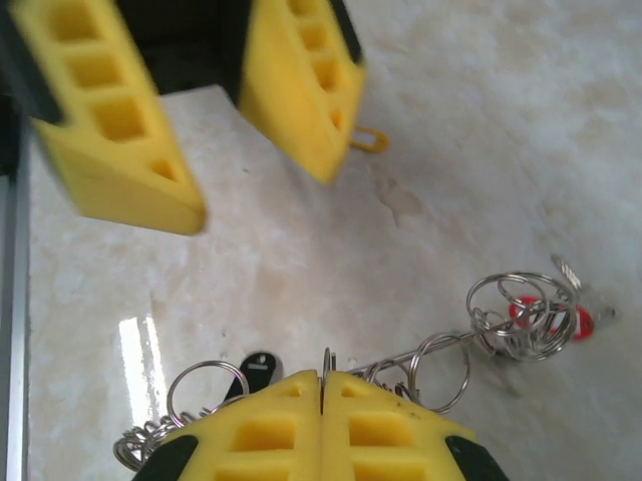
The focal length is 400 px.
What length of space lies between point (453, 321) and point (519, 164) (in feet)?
0.482

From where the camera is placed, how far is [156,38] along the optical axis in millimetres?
138

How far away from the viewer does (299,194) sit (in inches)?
12.22

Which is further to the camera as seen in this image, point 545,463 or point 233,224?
point 233,224

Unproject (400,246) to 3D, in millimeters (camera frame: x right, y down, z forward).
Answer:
(57, 1, 282)

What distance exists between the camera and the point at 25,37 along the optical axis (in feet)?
0.272

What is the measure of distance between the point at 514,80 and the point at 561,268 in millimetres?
194

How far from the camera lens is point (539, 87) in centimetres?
35.5

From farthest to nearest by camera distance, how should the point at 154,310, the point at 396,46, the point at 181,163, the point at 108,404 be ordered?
the point at 396,46
the point at 154,310
the point at 108,404
the point at 181,163

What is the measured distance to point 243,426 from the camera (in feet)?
0.228

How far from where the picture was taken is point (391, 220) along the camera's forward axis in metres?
0.293

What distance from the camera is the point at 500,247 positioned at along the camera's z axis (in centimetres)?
27.7

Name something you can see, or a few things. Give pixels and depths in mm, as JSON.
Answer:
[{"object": "yellow tag", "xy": [368, 140], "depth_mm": 333}]

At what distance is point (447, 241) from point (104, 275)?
24.9 centimetres

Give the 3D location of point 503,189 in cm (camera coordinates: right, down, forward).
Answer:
(13.9, -4.2, 30.1)

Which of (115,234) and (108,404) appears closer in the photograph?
(108,404)

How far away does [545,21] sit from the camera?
0.403 meters
